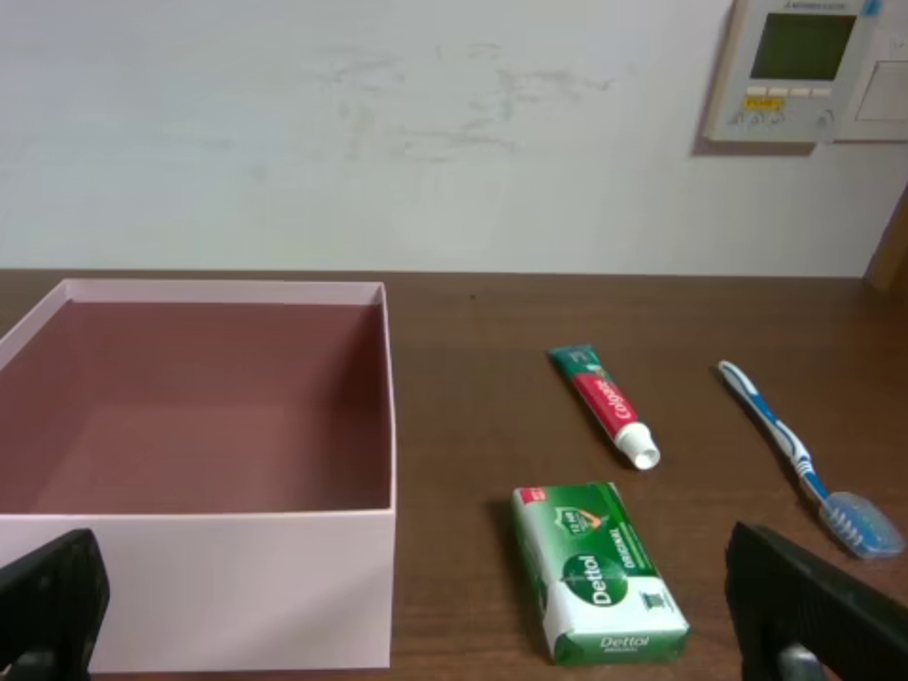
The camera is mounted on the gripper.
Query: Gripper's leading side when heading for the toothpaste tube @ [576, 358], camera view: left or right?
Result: right
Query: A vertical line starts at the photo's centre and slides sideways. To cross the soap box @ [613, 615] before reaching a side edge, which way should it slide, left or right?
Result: right
